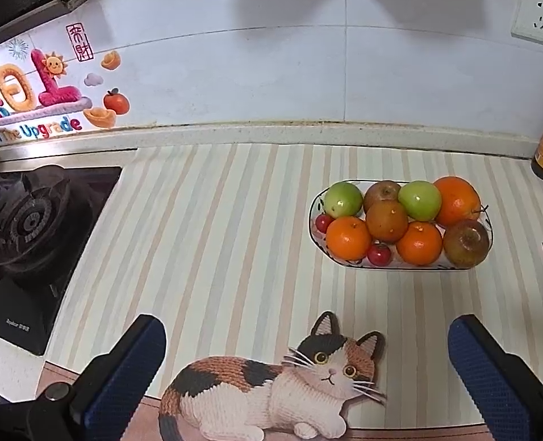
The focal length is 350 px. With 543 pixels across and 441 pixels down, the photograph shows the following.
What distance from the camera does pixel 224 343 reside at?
1.416 feet

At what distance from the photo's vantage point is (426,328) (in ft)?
1.327

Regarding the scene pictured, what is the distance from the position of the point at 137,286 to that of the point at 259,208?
0.229 m

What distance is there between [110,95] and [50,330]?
17.75 inches

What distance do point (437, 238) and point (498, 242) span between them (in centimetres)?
14.3

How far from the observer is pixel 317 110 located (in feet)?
1.944

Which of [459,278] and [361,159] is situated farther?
[361,159]

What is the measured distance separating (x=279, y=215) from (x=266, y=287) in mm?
124

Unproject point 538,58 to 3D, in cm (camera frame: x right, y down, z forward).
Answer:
(43.1, -26.9, 40.2)

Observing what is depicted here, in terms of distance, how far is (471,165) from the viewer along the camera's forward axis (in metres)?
0.562

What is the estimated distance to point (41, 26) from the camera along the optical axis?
481 millimetres

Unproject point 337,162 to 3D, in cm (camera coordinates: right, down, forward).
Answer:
(11.5, -10.4, 60.4)

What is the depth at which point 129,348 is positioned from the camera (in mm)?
93

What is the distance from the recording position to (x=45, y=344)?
1.466ft

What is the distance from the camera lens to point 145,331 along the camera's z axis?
0.337 ft

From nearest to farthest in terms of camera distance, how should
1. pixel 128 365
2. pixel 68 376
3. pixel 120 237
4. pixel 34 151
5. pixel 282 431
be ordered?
pixel 128 365 < pixel 282 431 < pixel 68 376 < pixel 120 237 < pixel 34 151

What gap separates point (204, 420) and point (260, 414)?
71 millimetres

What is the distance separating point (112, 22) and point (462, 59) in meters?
0.584

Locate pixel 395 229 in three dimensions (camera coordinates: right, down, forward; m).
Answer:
(0.154, 0.011, 0.415)

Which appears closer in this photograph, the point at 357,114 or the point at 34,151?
the point at 357,114

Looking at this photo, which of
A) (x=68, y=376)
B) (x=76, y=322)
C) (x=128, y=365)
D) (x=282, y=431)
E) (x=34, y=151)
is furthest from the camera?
(x=34, y=151)

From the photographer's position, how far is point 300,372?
1.302 feet

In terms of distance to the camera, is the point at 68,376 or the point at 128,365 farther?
the point at 68,376
